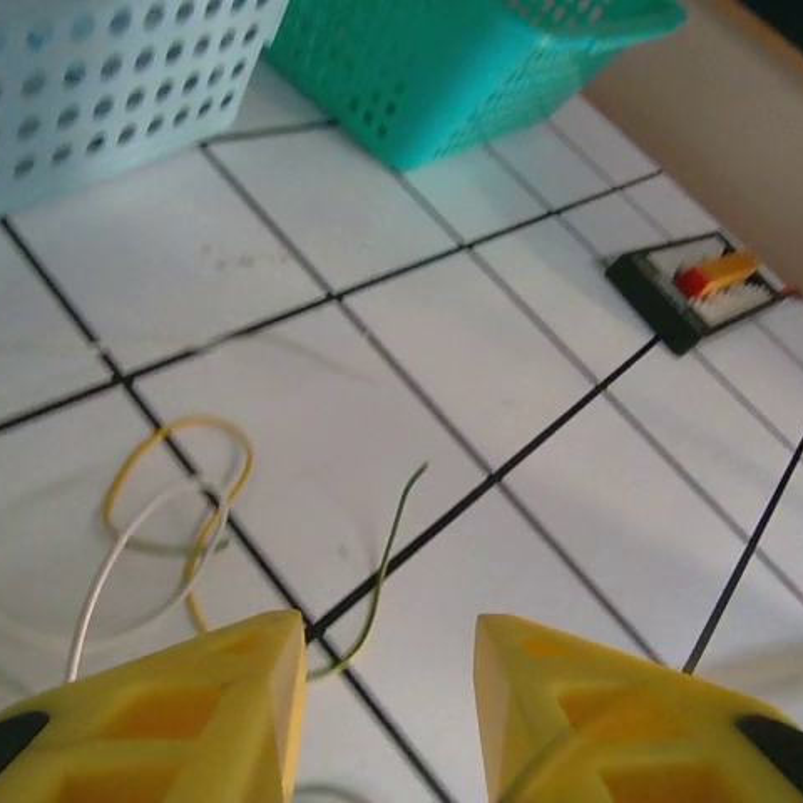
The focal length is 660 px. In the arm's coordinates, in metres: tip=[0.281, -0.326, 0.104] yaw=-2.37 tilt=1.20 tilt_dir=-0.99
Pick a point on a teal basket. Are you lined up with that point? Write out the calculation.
Teal basket: at (465, 67)
Where the gripper would land if lowered vertically: (213, 775)
Gap right in the picture: about 0.047 m
Gap up in the picture: about 0.263 m
Picture right, in the arm's axes = (cos(yaw), sin(yaw)) = (cos(-2.37), sin(-2.37)) = (-0.717, -0.697)
Picture up, in the arm's axes = (-sin(yaw), cos(yaw)) = (0.697, -0.717)
Move = gap right * picture right + gap up * picture up = 0.047 * (-0.717, -0.697) + 0.263 * (0.697, -0.717) = (0.150, -0.221) m
New position = tip + move = (0.281, -0.326) + (0.150, -0.221) = (0.431, -0.547) m
Distance to move = sqrt(0.150^2 + (-0.221)^2) = 0.267 m
Lined up (within 0.02 m)? 0.267 >= 0.02, so no
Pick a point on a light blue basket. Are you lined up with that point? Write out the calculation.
Light blue basket: at (14, 101)
Where the gripper would land if lowered vertically: (213, 775)
Gap right in the picture: about -0.098 m
Gap up in the picture: about 0.156 m
Picture right, in the arm's axes = (cos(yaw), sin(yaw)) = (cos(-2.37), sin(-2.37)) = (-0.717, -0.697)
Picture up, in the arm's axes = (-sin(yaw), cos(yaw)) = (0.697, -0.717)
Move = gap right * picture right + gap up * picture up = -0.098 * (-0.717, -0.697) + 0.156 * (0.697, -0.717) = (0.179, -0.044) m
New position = tip + move = (0.281, -0.326) + (0.179, -0.044) = (0.460, -0.370) m
Distance to move = sqrt(0.179^2 + (-0.044)^2) = 0.184 m
Lined up (within 0.02 m)? 0.184 >= 0.02, so no
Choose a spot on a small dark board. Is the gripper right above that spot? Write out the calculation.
Small dark board: at (661, 308)
Where the gripper would land if lowered vertically: (213, 775)
Gap right in the picture: about 0.212 m
Gap up in the picture: about 0.250 m
Picture right, in the arm's axes = (cos(yaw), sin(yaw)) = (cos(-2.37), sin(-2.37)) = (-0.717, -0.697)
Picture up, in the arm's axes = (-sin(yaw), cos(yaw)) = (0.697, -0.717)
Move = gap right * picture right + gap up * picture up = 0.212 * (-0.717, -0.697) + 0.250 * (0.697, -0.717) = (0.022, -0.327) m
New position = tip + move = (0.281, -0.326) + (0.022, -0.327) = (0.303, -0.653) m
Distance to move = sqrt(0.022^2 + (-0.327)^2) = 0.328 m
Lined up (within 0.02 m)? 0.328 >= 0.02, so no
